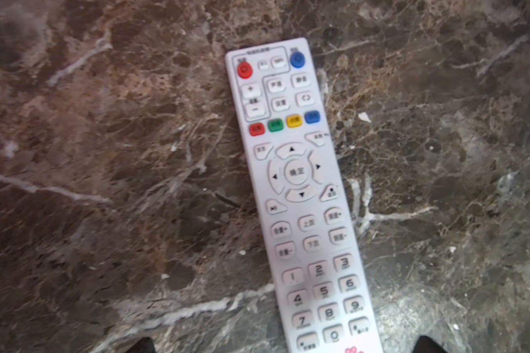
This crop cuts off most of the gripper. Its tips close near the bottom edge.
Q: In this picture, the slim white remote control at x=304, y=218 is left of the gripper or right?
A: right
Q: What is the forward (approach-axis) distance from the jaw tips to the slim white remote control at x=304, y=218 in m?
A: approx. 0.062 meters
